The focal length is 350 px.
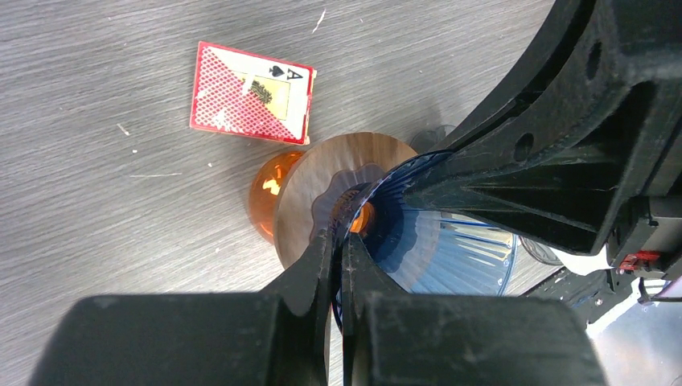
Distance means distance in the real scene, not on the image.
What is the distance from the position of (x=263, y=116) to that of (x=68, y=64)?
14.0cm

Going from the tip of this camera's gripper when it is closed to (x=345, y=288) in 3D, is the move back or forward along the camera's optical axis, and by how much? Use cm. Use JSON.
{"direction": "back", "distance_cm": 6.6}

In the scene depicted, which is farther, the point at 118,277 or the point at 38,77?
the point at 118,277

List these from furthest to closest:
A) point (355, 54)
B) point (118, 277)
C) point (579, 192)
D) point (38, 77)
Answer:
point (355, 54), point (118, 277), point (38, 77), point (579, 192)

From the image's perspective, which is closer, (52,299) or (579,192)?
(579,192)

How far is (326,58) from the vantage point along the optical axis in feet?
1.03

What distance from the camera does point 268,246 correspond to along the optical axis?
1.034 feet

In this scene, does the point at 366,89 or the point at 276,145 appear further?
the point at 366,89

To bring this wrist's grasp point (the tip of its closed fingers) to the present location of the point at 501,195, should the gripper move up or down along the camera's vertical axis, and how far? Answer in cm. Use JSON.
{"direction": "up", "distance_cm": 1.8}

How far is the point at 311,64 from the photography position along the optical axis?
0.31 m

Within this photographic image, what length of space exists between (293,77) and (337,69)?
0.05 m

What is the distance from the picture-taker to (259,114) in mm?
279

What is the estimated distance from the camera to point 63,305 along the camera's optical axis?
10.26 inches

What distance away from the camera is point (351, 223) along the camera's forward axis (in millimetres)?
136

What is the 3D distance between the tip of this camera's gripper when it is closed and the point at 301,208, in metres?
0.03

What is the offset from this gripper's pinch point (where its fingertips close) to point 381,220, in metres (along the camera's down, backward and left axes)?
(-0.004, -0.041, -0.025)

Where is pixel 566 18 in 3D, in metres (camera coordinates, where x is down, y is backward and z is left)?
(-0.045, -0.087, -0.057)

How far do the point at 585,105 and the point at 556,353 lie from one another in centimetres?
6.0

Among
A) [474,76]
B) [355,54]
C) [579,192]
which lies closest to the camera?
[579,192]

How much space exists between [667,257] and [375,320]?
0.388 ft

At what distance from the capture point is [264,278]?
0.32 m

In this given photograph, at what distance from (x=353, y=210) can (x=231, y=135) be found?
18.5 cm

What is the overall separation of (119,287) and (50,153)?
11.1 centimetres

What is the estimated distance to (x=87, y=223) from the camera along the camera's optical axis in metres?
0.26

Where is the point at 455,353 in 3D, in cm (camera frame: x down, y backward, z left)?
(1.4, -3.0, -1.0)

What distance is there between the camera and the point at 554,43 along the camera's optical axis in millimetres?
93

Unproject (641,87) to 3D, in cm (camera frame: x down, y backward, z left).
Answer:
(-2.0, -6.4, -5.6)
